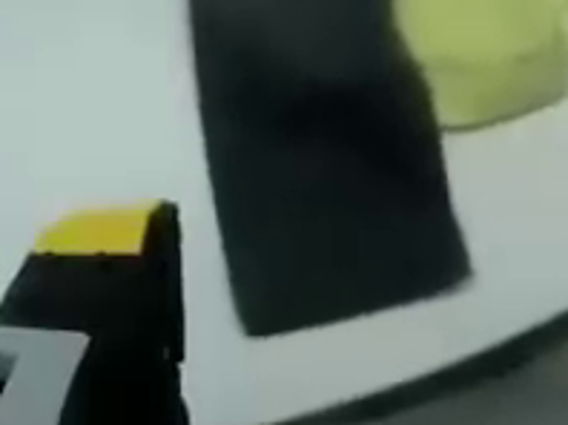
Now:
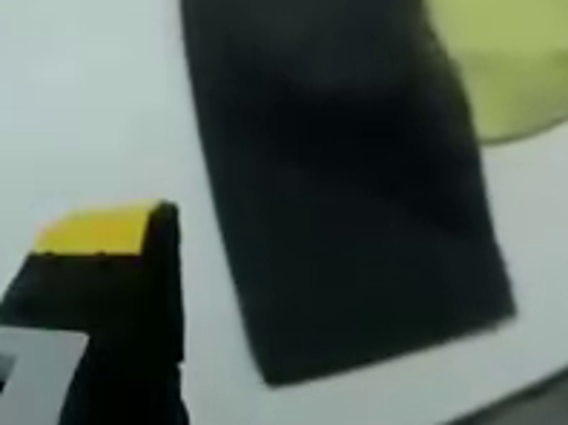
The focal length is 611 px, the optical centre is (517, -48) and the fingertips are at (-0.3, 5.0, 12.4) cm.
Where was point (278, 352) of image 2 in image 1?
[260, 305]
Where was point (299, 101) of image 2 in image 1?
[290, 91]
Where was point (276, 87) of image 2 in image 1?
[271, 79]
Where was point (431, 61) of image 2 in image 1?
[401, 64]
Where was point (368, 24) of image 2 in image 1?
[350, 28]
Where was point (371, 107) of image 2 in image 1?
[349, 97]
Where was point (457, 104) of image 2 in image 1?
[422, 99]
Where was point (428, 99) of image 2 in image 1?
[399, 95]
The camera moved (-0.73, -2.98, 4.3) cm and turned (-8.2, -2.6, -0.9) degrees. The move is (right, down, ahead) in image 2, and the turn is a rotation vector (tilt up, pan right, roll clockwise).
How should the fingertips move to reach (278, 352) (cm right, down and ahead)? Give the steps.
Same point in image 1: (260, 305)
Lens distortion: too large to triangulate
Estimated depth: about 15.1 cm
Right of the camera: about -7.5 cm
Down from the camera: about 12.6 cm
Offset = (right, down, depth) - fingertips = (-7.5, 12.6, 15.1) - (-0.3, 5.0, 12.4) = (-7.2, 7.6, 2.7) cm
Between the fingers? no
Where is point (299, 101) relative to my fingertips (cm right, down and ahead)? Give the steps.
Same point in image 1: (290, 91)
Lens distortion: noticeable, but triangulation still works here
With the camera's turn undone = (290, 91) rotated by (8.2, 2.6, 0.9) degrees = (324, -3)
Shift in y = -3 - 101 = -104 px
Pixels from centre = -3 - (-48) = 45 px
Depth = (focal length * move down - pixels from centre * move ahead) / shift = (611 * (-2.98) - 45 * 4.3) / (-104) = (-1820.78 - 193.5) / (-104) = -2014.28 / (-104) = 19.4 cm
Right of the camera: about -7.4 cm
Down from the camera: about 5.0 cm
Offset = (right, down, depth) - fingertips = (-7.4, 5.0, 19.4) - (-0.3, 5.0, 12.4) = (-7.1, 0.0, 7.0) cm
Between the fingers? no
